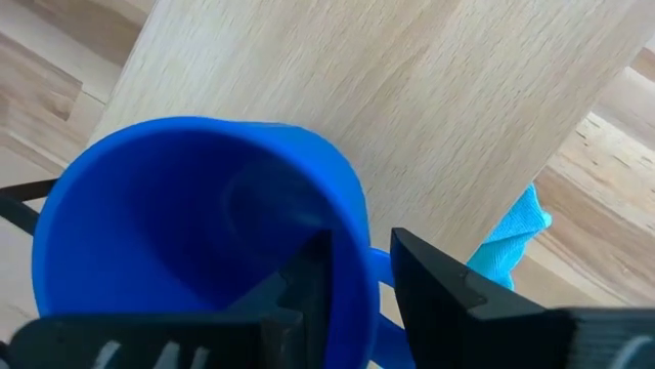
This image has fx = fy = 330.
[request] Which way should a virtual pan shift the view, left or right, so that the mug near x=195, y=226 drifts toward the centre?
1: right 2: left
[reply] 2
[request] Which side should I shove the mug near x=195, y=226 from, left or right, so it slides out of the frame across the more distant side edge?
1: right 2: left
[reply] 2
